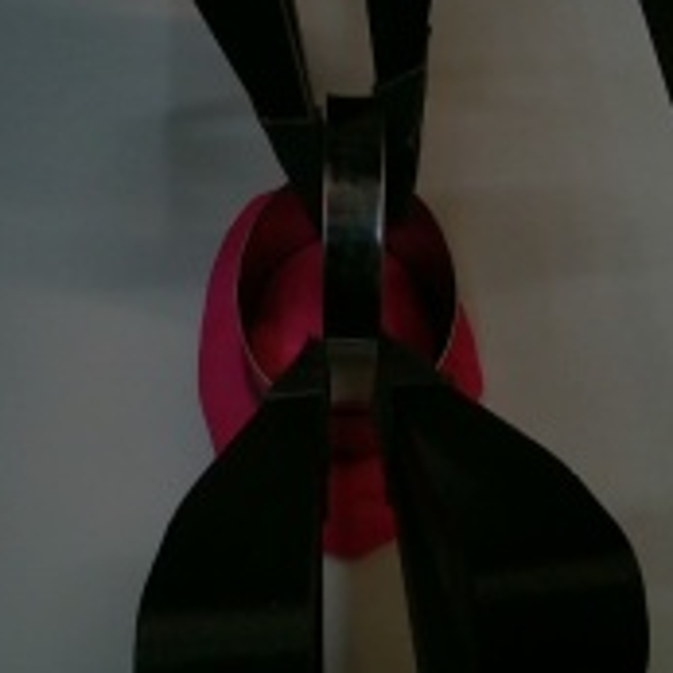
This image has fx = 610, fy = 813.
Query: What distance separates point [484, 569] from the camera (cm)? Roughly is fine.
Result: 8 centimeters or so.
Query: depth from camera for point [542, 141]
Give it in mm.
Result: About 165 millimeters.
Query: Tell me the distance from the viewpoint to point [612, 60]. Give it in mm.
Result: I'd say 171 millimeters.
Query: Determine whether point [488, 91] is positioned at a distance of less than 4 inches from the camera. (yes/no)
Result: No
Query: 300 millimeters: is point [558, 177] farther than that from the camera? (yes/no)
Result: No
